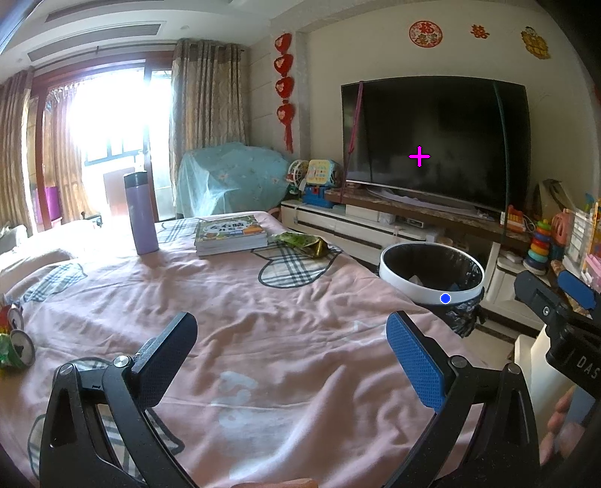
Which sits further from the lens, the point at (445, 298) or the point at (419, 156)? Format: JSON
{"answer": "point at (419, 156)"}
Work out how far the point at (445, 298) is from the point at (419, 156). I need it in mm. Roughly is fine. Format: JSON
{"answer_mm": 1180}
